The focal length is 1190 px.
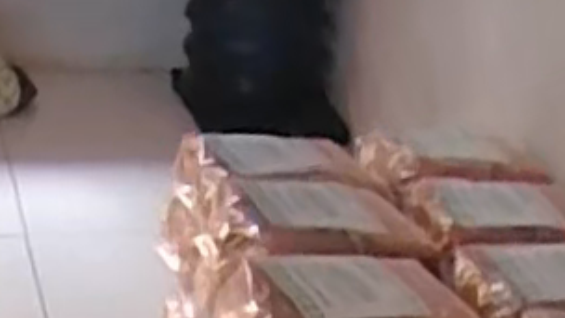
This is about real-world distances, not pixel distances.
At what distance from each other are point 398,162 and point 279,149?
0.12 meters

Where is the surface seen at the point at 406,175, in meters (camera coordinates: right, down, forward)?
(0.119, 0.016, 1.146)

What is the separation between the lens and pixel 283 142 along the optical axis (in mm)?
1183

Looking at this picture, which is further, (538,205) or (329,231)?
(538,205)

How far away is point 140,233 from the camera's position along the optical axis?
170.4 cm

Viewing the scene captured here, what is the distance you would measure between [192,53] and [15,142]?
15.03 inches

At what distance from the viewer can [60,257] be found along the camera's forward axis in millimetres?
1767

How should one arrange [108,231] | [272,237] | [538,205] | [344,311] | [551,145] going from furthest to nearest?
[108,231], [551,145], [538,205], [272,237], [344,311]

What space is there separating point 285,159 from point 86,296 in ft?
2.33

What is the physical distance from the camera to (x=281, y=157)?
3.823 feet

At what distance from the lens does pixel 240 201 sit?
3.187 feet

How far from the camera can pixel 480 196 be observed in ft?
3.61

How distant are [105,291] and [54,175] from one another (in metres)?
0.19

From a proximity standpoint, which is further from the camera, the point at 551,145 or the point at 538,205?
the point at 551,145

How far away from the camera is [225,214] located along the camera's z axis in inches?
38.44

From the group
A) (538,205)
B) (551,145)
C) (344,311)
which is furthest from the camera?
(551,145)

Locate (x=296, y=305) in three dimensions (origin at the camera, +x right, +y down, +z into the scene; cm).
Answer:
(1.0, 10.3, 83.8)

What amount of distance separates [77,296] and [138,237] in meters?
0.15

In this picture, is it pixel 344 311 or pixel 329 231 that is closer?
pixel 344 311

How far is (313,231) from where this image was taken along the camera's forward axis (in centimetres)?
94.8

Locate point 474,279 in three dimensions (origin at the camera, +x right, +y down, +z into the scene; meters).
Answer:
(0.154, 0.097, 0.945)

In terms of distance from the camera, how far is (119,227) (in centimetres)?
172.1

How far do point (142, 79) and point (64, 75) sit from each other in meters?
0.17
